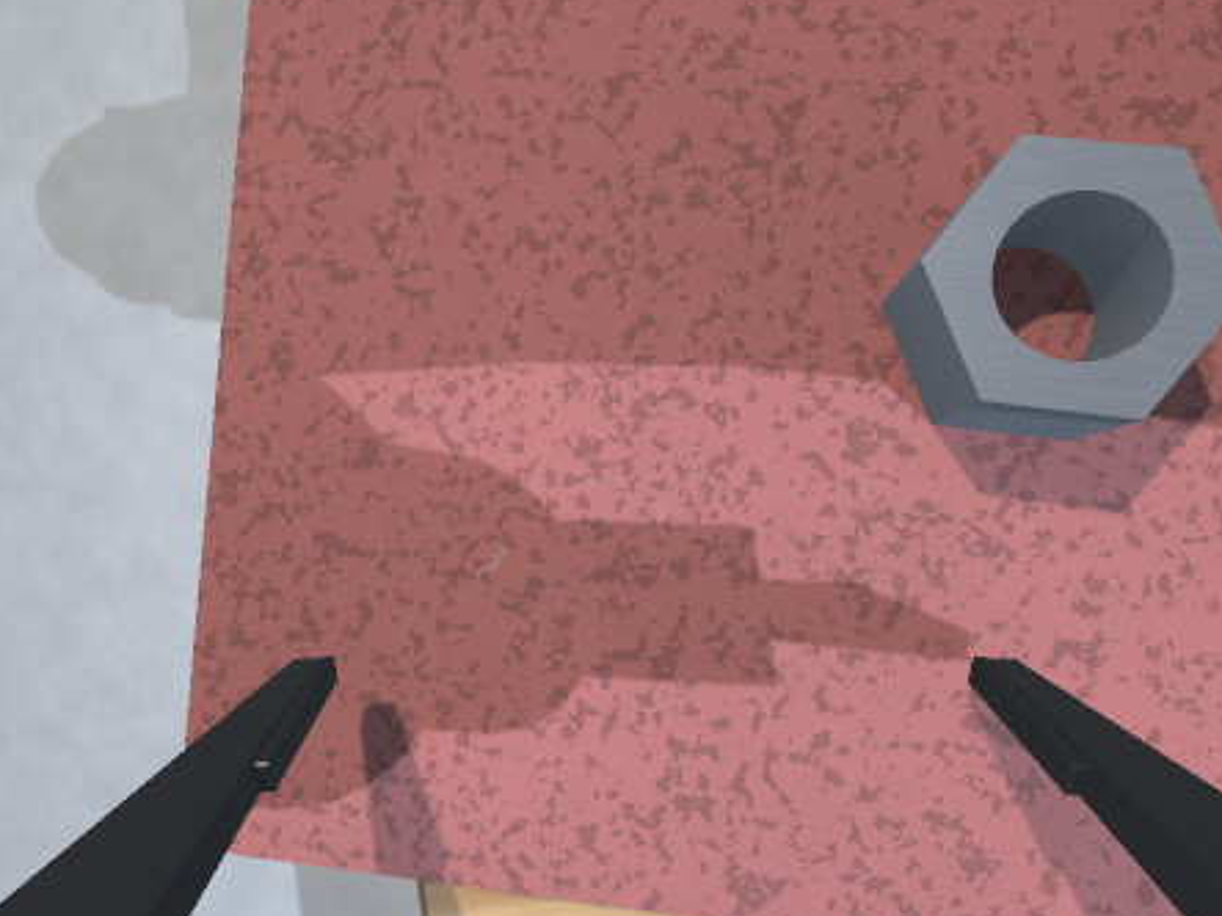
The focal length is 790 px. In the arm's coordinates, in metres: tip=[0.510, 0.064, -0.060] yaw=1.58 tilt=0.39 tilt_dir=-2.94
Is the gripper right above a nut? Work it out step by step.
Nut: at (1124, 263)
Where the gripper would land: (649, 660)
Offset right in the image ≈ 0.072 m
Offset up in the image ≈ 0.062 m
Image right, in the arm's axes = (cos(yaw), sin(yaw)) = (cos(1.58), sin(1.58)) = (-0.009, 1.000)
Image up, in the arm's axes = (-sin(yaw), cos(yaw)) = (-1.000, -0.009)
Move = offset right × image right + offset up × image up = 0.072 × (-0.009, 1.000) + 0.062 × (-1.000, -0.009) = (-0.063, 0.071) m
New position = tip + move = (0.510, 0.064) + (-0.063, 0.071) = (0.447, 0.135) m
Distance to move = √((-0.063)² + 0.071²) = 0.095 m
Lined up (within 0.02 m)? 0.095 ≥ 0.02, so no
